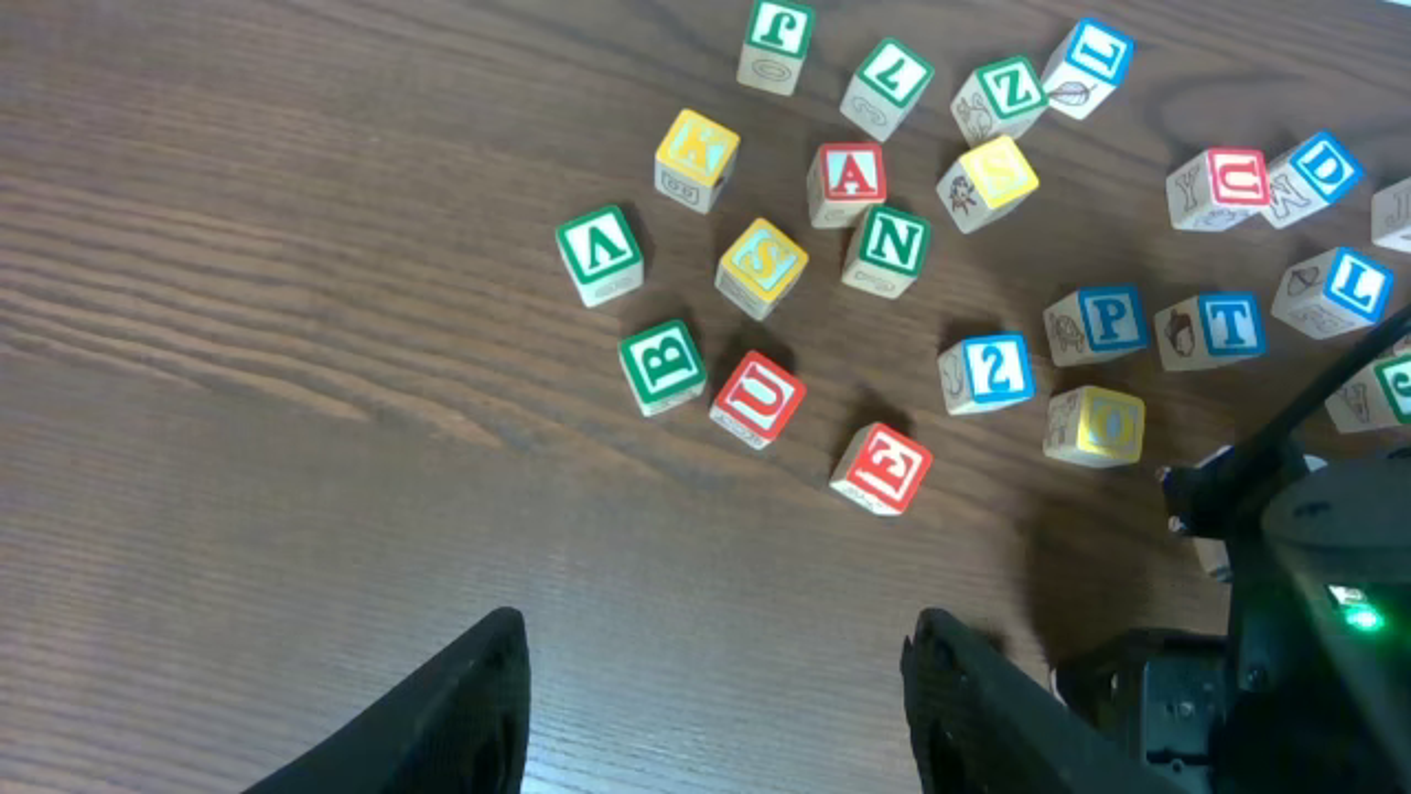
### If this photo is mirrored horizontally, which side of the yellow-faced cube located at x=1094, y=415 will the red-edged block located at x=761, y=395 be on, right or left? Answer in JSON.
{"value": "right"}

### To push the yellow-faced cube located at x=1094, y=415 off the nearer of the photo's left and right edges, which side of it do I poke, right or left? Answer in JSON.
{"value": "left"}

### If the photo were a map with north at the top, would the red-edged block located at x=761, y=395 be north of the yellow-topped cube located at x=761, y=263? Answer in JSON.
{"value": "no"}

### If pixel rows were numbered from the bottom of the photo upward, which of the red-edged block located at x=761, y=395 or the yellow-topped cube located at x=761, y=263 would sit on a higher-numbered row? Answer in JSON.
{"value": "the yellow-topped cube"}

